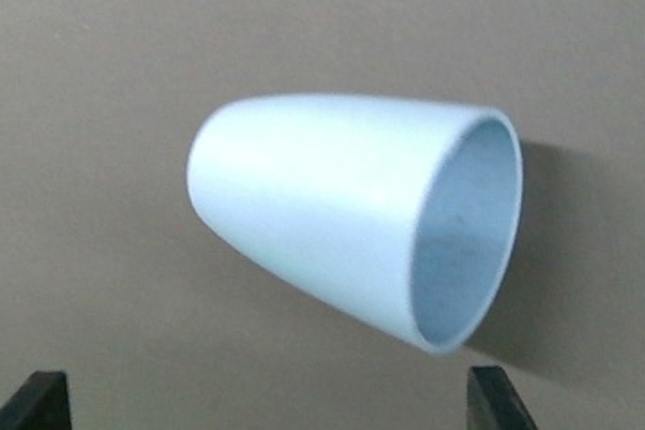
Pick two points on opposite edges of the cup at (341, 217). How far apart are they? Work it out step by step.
True span ≈ 11.9 cm
Edges: (192, 203), (515, 235)
Span in pixels = √((515 - 192)² + (235 - 203)²) = 325 px
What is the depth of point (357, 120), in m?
0.224
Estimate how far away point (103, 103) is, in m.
0.365
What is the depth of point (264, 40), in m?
0.307
